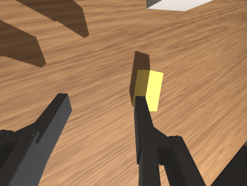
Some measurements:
**Question:** How far from the camera would you say the spot at pixel x=126, y=95 is?
A: 16.5 inches
B: 7.6 inches
**Answer:** B

**Question:** How far from the camera would you say the block at x=148, y=87 is?
A: 3.3 inches
B: 7.0 inches
**Answer:** B

**Question:** How far from the camera would you say the spot at pixel x=188, y=124 is?
A: 11.2 inches
B: 6.3 inches
**Answer:** A

**Question:** How far from the camera would you say the spot at pixel x=32, y=106 is?
A: 7.8 inches
B: 5.4 inches
**Answer:** B

